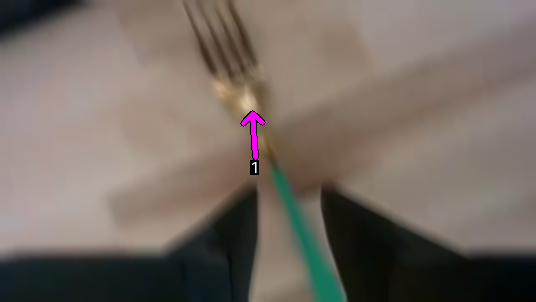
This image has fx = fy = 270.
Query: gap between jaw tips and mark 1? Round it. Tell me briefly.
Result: Straight-line range from the fingertips to mark 1: 0.06 m.
